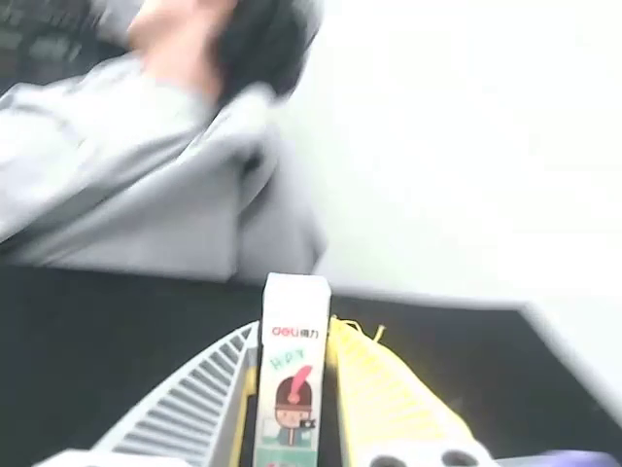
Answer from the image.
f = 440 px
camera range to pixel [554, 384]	58.0 cm
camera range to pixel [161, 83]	53.2 cm
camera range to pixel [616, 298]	60.8 cm
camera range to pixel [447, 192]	86.2 cm
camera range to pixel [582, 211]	65.7 cm
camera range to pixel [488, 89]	81.4 cm
